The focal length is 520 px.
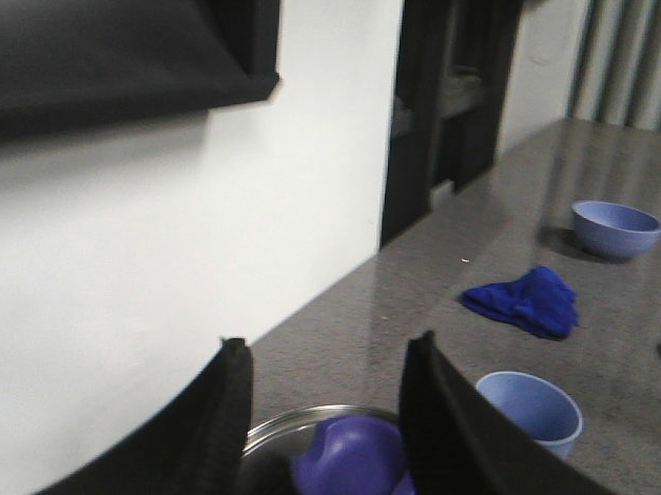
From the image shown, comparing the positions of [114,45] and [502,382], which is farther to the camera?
[502,382]

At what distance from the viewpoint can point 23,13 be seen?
28.1 cm

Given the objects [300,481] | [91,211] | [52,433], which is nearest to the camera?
[300,481]

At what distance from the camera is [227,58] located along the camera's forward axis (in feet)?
1.299

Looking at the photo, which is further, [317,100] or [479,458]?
[317,100]

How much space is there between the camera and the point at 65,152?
36.3cm

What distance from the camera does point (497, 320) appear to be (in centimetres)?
73.6

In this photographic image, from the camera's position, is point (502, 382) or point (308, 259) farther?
point (308, 259)

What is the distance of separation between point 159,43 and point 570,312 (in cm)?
62.3

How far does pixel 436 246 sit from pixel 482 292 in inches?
7.50

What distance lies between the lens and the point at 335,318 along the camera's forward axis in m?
0.709

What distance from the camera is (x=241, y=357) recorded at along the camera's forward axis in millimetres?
99

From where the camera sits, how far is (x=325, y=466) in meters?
0.256

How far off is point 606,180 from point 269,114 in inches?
47.17

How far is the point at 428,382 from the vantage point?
93 mm

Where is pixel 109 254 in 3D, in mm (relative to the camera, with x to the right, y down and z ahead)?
(-177, 5, 420)

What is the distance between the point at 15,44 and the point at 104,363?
273 mm

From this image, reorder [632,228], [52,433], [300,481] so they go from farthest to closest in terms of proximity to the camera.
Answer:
[632,228] → [52,433] → [300,481]

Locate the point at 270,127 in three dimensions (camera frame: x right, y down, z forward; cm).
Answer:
(-6.4, -12.8, 55.3)

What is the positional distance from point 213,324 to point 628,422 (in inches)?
18.03

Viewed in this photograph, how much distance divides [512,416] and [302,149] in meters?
0.363

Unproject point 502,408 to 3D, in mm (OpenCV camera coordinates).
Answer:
(143, 134, 442)

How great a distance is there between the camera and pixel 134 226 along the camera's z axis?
0.434 metres
